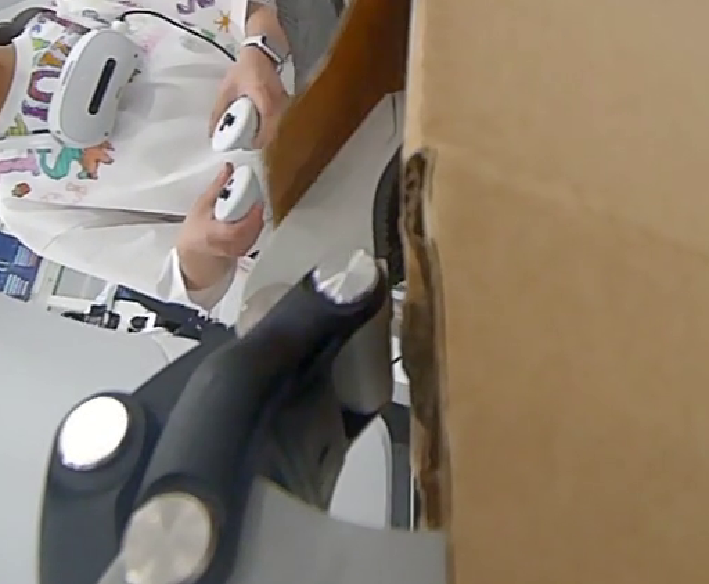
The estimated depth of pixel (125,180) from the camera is 88.4 centimeters.
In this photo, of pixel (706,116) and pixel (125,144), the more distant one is pixel (125,144).
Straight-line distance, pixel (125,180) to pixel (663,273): 89.1 centimeters.
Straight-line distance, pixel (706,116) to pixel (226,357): 6.9 centimeters.
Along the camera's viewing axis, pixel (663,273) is 6.8 centimeters out.
